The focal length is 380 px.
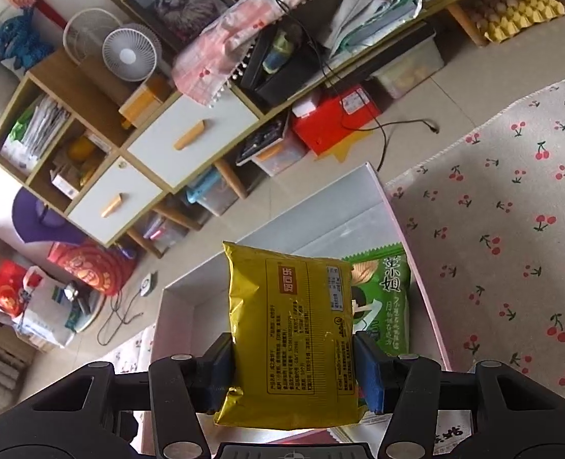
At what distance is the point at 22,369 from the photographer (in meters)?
2.02

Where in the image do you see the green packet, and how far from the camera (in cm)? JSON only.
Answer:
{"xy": [383, 295], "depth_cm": 22.1}

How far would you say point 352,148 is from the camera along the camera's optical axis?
101.5 centimetres

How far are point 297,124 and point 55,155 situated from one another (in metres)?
0.89

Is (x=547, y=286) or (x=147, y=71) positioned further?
(x=147, y=71)

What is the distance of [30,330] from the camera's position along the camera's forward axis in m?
1.60

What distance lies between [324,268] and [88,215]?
4.279ft

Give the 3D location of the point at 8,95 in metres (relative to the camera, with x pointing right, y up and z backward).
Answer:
(-0.924, 0.462, -0.977)

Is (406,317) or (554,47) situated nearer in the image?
(406,317)

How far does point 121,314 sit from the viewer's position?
139.3cm

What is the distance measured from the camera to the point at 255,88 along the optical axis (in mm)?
968

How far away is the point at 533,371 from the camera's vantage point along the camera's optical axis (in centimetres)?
16.8

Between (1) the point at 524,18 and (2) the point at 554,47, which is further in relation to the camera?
(1) the point at 524,18

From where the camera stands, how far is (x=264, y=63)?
892 millimetres

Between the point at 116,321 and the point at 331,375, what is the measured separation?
4.850ft

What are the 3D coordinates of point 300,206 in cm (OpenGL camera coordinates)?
(1.6, 2.0, -33.4)

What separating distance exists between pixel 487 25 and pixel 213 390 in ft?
3.90

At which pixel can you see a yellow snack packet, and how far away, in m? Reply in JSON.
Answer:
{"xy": [289, 331], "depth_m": 0.123}

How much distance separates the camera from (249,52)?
0.90 meters
